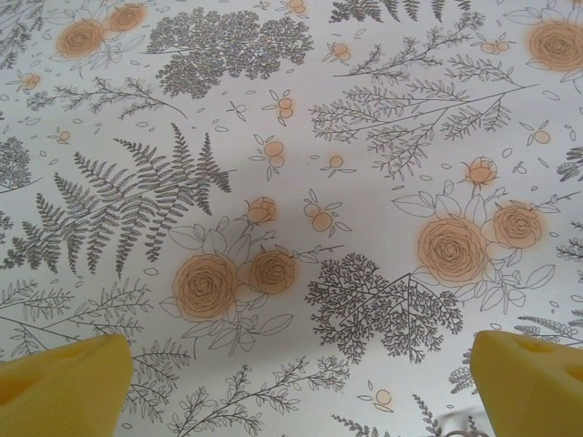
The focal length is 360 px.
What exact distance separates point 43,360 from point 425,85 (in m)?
0.257

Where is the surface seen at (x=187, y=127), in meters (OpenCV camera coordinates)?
(-0.076, -0.066, 0.252)

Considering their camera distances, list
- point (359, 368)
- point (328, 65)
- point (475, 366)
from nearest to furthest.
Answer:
point (475, 366), point (359, 368), point (328, 65)

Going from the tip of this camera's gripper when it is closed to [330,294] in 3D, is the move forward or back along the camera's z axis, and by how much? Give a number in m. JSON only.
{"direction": "forward", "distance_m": 0.111}

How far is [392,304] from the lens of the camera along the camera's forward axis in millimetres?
200

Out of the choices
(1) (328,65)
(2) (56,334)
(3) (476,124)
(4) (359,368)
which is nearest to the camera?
(4) (359,368)

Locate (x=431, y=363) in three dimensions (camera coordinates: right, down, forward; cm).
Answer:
(7.3, 7.7, 18.8)

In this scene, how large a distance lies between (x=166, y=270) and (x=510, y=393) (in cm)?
18.9

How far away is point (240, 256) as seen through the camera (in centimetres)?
21.7

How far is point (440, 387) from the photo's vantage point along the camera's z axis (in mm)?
184

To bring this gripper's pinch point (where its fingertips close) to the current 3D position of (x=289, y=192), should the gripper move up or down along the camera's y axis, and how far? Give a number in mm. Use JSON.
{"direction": "up", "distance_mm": 51}

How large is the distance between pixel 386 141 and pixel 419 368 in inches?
5.47

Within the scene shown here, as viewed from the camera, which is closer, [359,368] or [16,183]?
[359,368]

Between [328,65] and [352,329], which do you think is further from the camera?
[328,65]

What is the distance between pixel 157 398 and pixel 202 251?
0.085 meters

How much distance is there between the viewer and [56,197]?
0.242 metres

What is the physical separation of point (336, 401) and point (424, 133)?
172mm

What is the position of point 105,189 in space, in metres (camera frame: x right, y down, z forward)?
(-0.129, -0.020, 0.241)

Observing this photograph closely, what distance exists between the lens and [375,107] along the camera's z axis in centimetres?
24.4

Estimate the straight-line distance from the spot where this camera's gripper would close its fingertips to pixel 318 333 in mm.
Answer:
109

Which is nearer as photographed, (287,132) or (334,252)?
(334,252)

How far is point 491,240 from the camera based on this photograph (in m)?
0.207

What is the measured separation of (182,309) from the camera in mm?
209

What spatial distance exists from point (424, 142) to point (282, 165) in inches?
3.71

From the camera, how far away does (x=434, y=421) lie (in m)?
0.179

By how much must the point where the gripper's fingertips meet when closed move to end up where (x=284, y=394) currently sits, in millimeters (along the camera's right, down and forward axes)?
(-7, 60, 95)

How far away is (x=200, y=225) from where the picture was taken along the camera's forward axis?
8.90 inches
